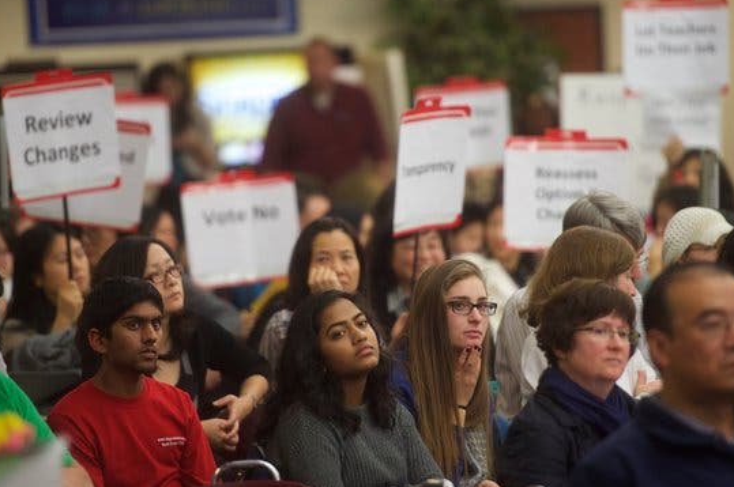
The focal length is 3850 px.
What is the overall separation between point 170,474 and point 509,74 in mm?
20599

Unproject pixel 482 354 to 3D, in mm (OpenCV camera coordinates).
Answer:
(387, 371, 12898)

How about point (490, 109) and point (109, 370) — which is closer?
point (109, 370)

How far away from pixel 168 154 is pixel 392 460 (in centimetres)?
1121

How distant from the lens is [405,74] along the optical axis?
32205 millimetres

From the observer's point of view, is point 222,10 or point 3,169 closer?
point 3,169

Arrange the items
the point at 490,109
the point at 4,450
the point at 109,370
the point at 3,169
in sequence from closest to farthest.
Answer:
the point at 4,450
the point at 109,370
the point at 3,169
the point at 490,109

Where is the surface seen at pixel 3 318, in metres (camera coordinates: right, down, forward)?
(-1.48, 0.31, 15.66)

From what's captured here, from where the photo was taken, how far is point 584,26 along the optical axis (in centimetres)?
3392

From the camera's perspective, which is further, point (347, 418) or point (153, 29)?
point (153, 29)

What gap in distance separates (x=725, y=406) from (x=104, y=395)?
3.61 metres

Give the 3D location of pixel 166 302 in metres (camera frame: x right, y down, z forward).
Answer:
(-0.70, 0.21, 13.51)

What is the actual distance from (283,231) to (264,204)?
16cm

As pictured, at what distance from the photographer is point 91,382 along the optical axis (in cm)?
1180

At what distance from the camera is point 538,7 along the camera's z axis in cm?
3387

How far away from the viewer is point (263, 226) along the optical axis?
18398 millimetres

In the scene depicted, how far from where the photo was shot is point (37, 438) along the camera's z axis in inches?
368

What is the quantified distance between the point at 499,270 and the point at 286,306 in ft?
12.4

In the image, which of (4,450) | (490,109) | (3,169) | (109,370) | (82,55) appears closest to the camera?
(4,450)

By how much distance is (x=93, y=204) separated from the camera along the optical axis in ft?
56.0

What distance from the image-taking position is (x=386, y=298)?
1639cm

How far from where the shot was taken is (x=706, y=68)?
1957 cm

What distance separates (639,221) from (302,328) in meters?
2.07
